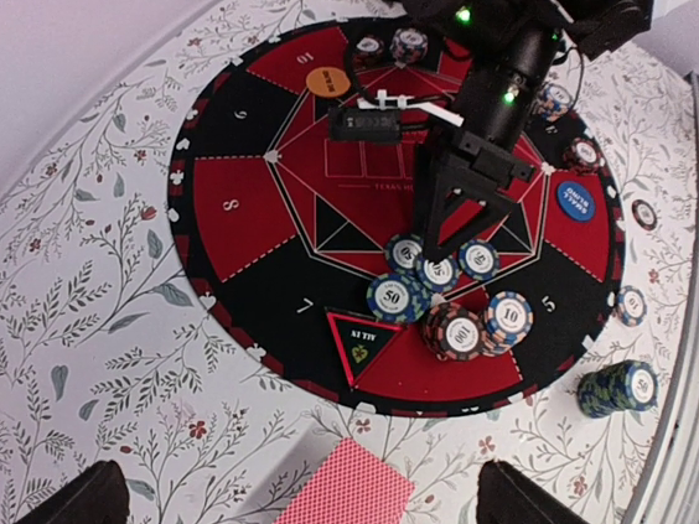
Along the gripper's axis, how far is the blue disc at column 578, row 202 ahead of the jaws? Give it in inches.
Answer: approx. 12.0 in
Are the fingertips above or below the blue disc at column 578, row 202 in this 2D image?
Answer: below
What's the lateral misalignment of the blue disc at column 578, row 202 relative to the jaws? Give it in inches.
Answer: right by 11.3 in
